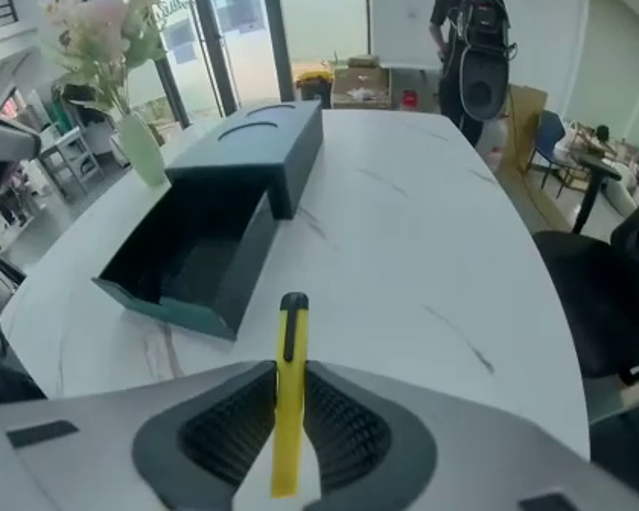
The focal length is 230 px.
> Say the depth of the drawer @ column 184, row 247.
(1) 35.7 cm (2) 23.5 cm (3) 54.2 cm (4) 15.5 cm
(2) 23.5 cm
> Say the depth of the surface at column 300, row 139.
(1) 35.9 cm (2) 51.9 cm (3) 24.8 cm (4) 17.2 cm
(3) 24.8 cm
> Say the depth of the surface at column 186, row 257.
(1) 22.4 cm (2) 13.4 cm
(1) 22.4 cm
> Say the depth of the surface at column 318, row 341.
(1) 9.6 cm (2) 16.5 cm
(2) 16.5 cm
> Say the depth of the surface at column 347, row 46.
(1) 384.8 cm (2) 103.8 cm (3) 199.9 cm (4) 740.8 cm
(3) 199.9 cm
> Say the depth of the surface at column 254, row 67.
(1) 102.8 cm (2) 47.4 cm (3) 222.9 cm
(3) 222.9 cm
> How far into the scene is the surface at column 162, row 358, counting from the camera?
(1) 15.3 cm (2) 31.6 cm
(1) 15.3 cm
